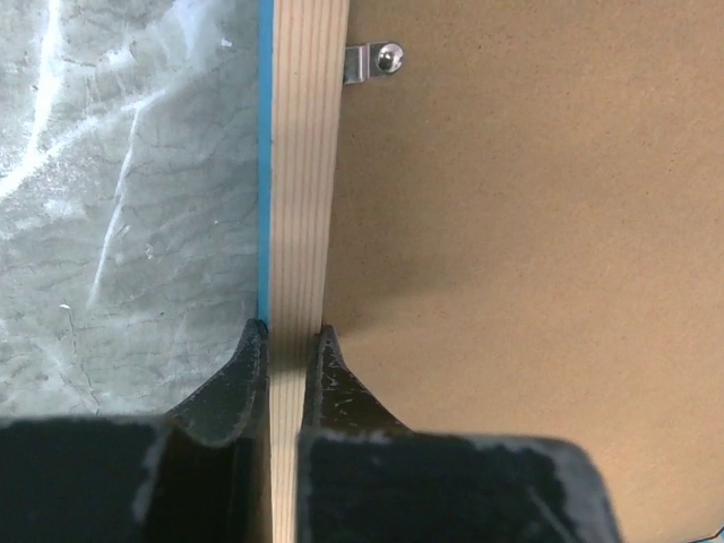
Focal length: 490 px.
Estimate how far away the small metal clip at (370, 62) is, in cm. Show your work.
Actual size ≈ 1.5 cm
Edge pixels: (344, 66), (403, 57)
Apparent size = √((403 - 344)² + (66 - 57)²) = 60 px
Depth = focal length × actual size / apparent size = 490 × 1.5 / 60 = 12.2 cm
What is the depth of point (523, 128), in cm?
13.2
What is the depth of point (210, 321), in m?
0.15
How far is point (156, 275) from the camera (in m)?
0.14
